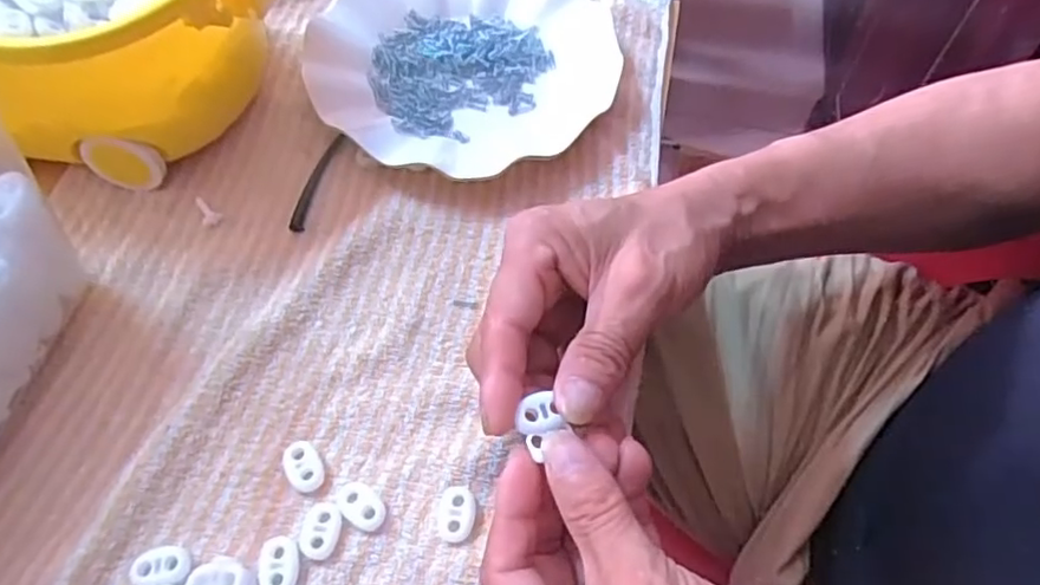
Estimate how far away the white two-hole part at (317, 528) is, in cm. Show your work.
Endpoints: (330, 503), (310, 562)
Real size ≈ 2.6 cm
Size in the image = √((330 − 310)² + (562 − 503)²) = 62 px
Focal length ≈ 700 px
Distance = focal length × real size ÷ size in the image = 700 × 2.6 ÷ 62 = 29.4 cm
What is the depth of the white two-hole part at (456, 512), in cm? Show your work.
Endpoints: (456, 486), (456, 545)
Real size ≈ 2.5 cm
Size in the image = 545 − 486 = 59 px
Distance = focal length × real size ÷ size in the image = 700 × 2.5 ÷ 59 = 29.7 cm
